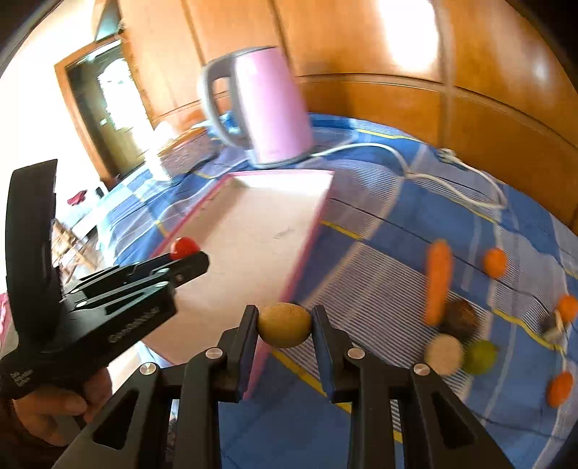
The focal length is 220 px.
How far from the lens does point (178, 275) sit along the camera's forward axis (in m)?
0.142

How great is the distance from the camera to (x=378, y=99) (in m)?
0.361

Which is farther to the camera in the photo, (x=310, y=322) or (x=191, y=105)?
(x=191, y=105)

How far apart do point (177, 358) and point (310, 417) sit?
136 millimetres

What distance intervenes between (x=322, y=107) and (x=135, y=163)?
402.7cm

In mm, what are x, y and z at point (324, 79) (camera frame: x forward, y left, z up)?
(404, -95, 408)

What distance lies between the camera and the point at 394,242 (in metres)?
0.234

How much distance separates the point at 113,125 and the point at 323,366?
4324 millimetres

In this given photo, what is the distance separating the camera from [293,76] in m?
0.307

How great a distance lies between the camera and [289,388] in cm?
15.3

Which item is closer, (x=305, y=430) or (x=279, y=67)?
(x=305, y=430)

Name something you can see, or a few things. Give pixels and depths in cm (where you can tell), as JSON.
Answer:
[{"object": "yellow-brown round fruit", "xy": [284, 325], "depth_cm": 10.3}, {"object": "green fruit", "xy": [481, 357]}, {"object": "carrot", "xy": [439, 278], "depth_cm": 17.1}, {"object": "tomato", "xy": [184, 247], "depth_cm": 17.1}]

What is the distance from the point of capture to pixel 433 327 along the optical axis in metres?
0.160

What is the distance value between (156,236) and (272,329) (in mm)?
319

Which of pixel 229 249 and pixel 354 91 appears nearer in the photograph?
pixel 229 249

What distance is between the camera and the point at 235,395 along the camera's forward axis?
63 millimetres

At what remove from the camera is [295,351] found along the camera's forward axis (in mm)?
173

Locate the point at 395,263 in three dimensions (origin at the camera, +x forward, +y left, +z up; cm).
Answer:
(21.5, -11.8, -1.3)
